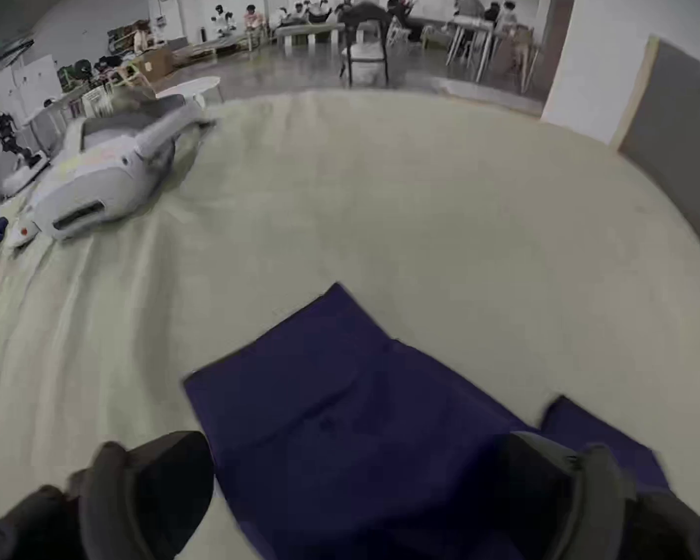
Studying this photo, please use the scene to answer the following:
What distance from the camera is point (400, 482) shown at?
92 mm

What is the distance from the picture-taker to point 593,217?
217mm

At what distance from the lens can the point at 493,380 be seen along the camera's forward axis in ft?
0.403

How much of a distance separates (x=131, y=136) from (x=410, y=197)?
0.274 metres

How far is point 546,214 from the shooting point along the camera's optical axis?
20.9 centimetres

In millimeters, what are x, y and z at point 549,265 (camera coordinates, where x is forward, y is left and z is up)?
(172, -145, 14)

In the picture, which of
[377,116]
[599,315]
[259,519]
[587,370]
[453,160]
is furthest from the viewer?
[377,116]

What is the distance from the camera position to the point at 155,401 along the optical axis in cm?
11.4

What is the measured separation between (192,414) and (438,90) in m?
2.771

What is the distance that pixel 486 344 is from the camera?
136 mm

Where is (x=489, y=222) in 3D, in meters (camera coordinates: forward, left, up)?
(0.197, -0.106, 0.046)

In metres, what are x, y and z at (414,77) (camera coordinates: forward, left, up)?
(2.435, -0.657, 2.142)

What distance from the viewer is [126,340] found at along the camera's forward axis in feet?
0.445

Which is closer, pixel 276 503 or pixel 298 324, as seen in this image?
pixel 276 503

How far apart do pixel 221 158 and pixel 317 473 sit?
11.80 inches

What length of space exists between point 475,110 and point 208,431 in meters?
0.526

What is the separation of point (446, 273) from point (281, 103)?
0.390 meters

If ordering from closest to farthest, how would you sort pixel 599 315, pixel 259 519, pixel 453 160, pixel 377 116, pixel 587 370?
pixel 259 519
pixel 587 370
pixel 599 315
pixel 453 160
pixel 377 116

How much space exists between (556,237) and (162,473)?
27.9cm

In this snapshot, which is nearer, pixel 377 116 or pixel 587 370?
pixel 587 370

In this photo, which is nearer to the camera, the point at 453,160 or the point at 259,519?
the point at 259,519

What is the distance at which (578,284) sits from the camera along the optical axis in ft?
0.532

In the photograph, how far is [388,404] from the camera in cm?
11.5
